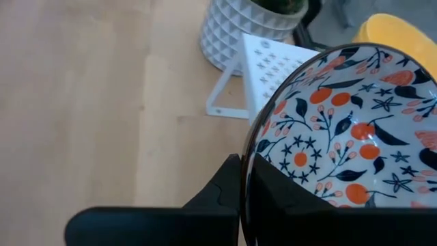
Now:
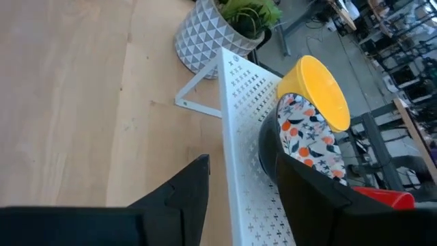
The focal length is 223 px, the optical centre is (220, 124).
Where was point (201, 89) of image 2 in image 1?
[236, 90]
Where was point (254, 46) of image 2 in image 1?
[295, 22]
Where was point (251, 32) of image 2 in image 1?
[286, 4]
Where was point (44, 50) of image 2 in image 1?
[59, 83]
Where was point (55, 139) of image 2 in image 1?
[73, 178]
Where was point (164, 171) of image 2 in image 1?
hidden
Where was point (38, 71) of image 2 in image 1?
[54, 107]
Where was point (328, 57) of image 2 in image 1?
[404, 15]
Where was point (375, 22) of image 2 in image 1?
out of view
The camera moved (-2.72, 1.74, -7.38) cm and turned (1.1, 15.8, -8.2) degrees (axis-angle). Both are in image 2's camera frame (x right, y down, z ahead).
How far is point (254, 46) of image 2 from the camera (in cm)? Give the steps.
Match in image 1: (295, 22)
Lens distortion: small
With the camera's turn undone = (295, 22) rotated by (-1.1, -15.8, 8.2) degrees = (243, 40)
Shift in x = 243 − 254 = -11 px
Pixels from centre = 243 − 220 = 23 px
Depth = (focal length × move right − pixels from centre × move ahead) ÷ shift = (223 × (-2.72) − 23 × (-7.38)) ÷ (-11) = (-606.56 − (-169.74)) ÷ (-11) = -436.82 ÷ (-11) = 39.7 cm
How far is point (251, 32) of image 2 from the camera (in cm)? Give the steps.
Match in image 1: (286, 4)
Lens distortion: small
With the camera's turn undone = (286, 4) rotated by (-1.1, -15.8, 8.2) degrees = (238, 21)
Shift in x = 238 − 251 = -13 px
Pixels from centre = 238 − 220 = 18 px
Depth = (focal length × move right − pixels from centre × move ahead) ÷ shift = (223 × (-2.72) − 18 × (-7.38)) ÷ (-13) = (-606.56 − (-132.84)) ÷ (-13) = -473.72 ÷ (-13) = 36.4 cm
